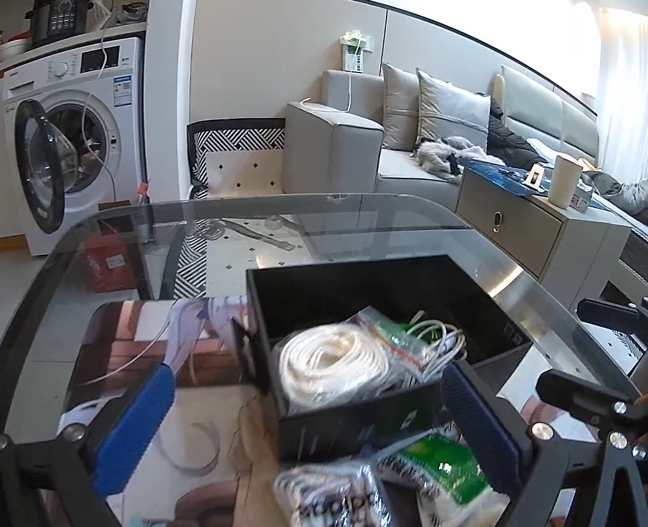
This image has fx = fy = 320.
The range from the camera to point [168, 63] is 85.3 cm.
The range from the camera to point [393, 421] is 16.4 cm.
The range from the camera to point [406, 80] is 137.0 cm.
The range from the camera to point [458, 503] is 12.5 cm.
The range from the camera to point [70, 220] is 93.9 cm.
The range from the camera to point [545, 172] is 78.8 cm.
